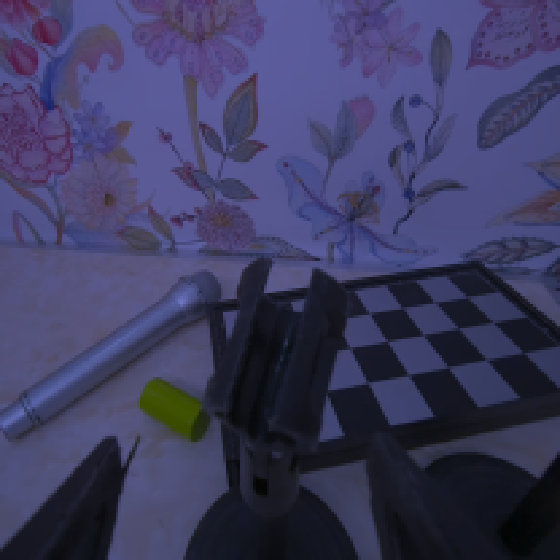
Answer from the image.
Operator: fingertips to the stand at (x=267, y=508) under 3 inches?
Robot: Yes.
